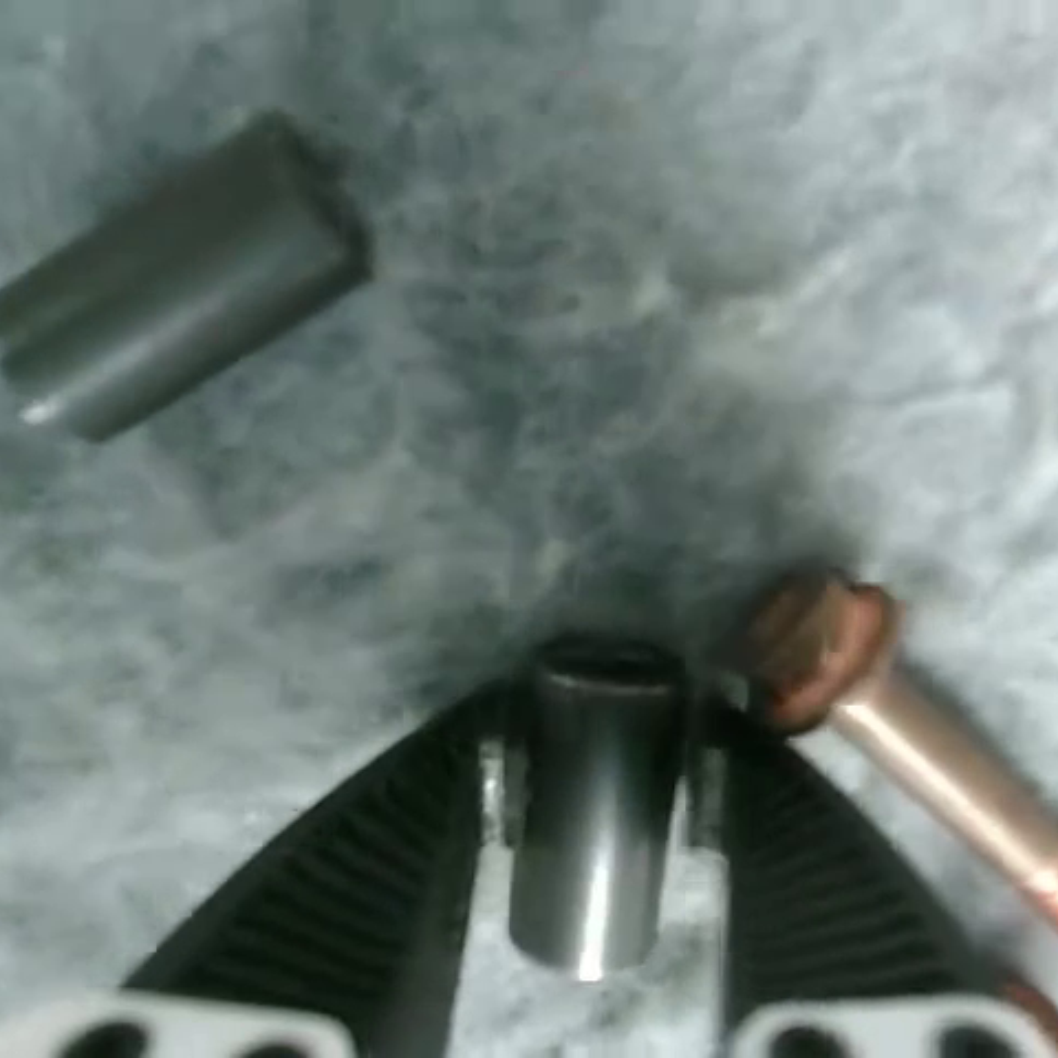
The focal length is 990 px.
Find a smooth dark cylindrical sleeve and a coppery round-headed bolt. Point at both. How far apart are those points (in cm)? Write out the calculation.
Smooth dark cylindrical sleeve: pixel (243, 241), depth ≈ 9.3 cm
Coppery round-headed bolt: pixel (816, 640), depth ≈ 11.7 cm
Offset in the image plane ≈ 7.1 cm
Depth offset = 11.7 - 9.3 = 2.4 cm
Total distance = sqrt(offset in the image plane^2 + depth offset^2) = sqrt(7.1^2 + 2.4^2) = 7.5 cm
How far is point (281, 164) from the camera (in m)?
0.09
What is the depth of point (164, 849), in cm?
12.4
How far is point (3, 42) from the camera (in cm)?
9.7
